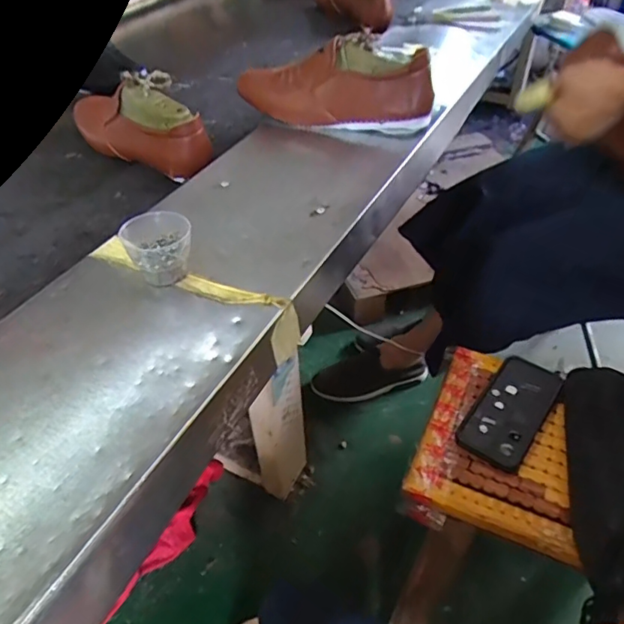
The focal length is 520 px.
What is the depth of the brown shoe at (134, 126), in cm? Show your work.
Opposite edges: (121, 73), (198, 172)
True span across the view: about 17.9 cm
Apparent span = sqrt((198 - 121)^2 + (172 - 73)^2) = 125 px
Distance from the camera = focal length * true span / apparent span = 520 * 17.9 / 125 = 74.5 cm
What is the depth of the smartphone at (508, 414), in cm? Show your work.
Opposite edges: (535, 364), (482, 459)
True span across the view: about 13.8 cm
Apparent span = sqrt((535 - 482)^2 + (459 - 364)^2) = 109 px
Distance from the camera = focal length * true span / apparent span = 520 * 13.8 / 109 = 65.8 cm
